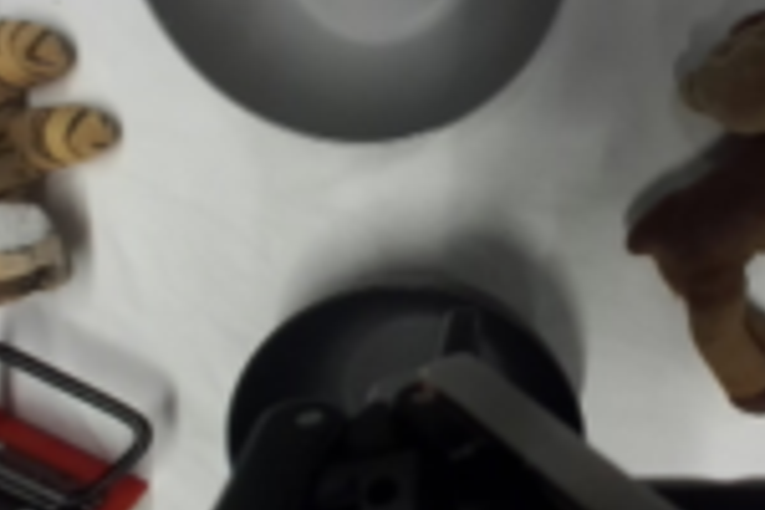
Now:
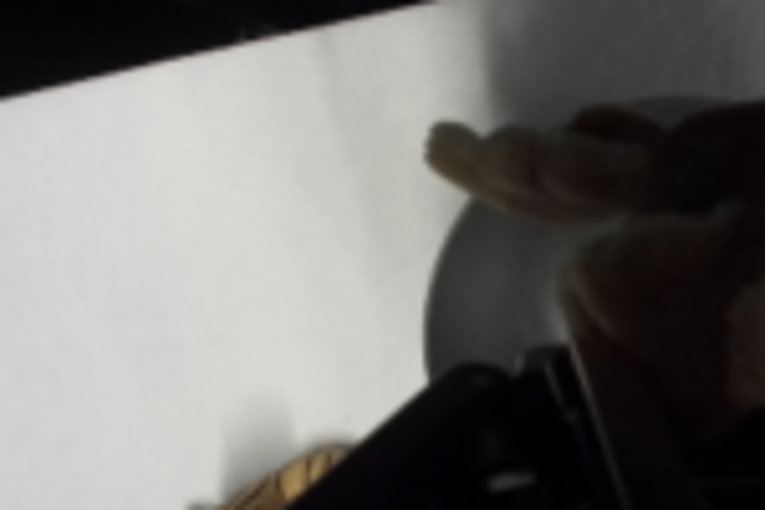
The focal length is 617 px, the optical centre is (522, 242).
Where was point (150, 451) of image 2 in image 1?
out of view
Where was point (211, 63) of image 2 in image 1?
out of view
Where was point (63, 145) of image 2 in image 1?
out of view
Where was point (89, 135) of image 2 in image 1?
out of view
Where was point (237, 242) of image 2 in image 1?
out of view
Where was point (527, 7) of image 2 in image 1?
out of view
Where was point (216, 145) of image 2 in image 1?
out of view
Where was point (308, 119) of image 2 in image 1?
out of view
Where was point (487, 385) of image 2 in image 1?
on the gripper
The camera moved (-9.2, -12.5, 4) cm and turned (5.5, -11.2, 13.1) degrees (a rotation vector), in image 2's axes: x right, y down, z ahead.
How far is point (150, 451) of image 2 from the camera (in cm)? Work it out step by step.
In image 1: out of view, so can't triangulate
Depth by eye ~ 32.2 cm
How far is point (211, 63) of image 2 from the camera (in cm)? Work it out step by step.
In image 1: out of view, so can't triangulate
Depth by eye ~ 27.8 cm
